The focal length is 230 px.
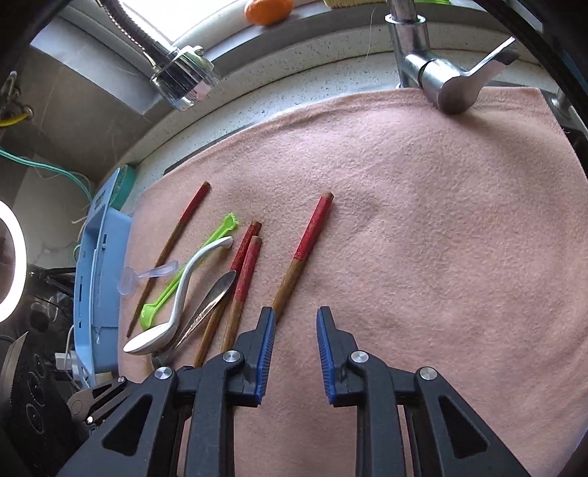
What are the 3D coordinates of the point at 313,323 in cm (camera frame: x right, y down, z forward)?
(1.1, 4.1, 13.2)

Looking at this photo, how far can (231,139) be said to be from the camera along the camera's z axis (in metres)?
0.202

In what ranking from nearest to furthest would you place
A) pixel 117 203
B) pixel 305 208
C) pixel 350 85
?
pixel 305 208
pixel 350 85
pixel 117 203

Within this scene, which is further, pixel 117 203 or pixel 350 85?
pixel 117 203

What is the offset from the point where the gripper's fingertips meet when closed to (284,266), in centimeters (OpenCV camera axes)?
(-0.8, -2.9, 2.0)

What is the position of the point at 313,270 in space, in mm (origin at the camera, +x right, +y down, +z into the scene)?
(11, 9, 140)

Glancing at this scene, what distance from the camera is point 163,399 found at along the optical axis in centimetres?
5.3

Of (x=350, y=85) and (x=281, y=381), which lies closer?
(x=281, y=381)

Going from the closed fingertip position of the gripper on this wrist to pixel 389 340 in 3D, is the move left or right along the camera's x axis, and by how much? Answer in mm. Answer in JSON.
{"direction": "right", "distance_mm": 50}

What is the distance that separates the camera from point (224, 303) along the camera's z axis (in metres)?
0.164

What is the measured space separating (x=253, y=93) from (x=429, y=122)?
29.0 cm

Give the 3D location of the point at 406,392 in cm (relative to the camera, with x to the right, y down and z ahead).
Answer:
(3.7, 4.6, 6.0)

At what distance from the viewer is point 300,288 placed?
0.463 ft

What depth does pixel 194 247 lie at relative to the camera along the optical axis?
0.195 meters

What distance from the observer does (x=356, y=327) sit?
0.393ft

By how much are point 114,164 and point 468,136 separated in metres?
0.693

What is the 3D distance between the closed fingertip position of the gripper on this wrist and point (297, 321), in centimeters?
0.9

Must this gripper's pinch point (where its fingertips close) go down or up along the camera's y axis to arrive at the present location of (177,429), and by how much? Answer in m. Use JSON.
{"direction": "down", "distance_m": 0.023}

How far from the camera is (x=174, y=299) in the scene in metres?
0.195

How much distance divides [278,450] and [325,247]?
148 millimetres

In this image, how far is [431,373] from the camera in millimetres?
61

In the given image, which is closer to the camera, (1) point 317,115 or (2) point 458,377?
(2) point 458,377

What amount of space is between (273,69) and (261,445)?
0.443 m

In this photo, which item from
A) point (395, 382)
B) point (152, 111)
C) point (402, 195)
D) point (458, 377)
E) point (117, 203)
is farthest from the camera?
point (117, 203)

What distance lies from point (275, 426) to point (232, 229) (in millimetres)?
155

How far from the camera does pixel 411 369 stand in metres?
0.100

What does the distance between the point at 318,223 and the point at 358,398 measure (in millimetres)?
104
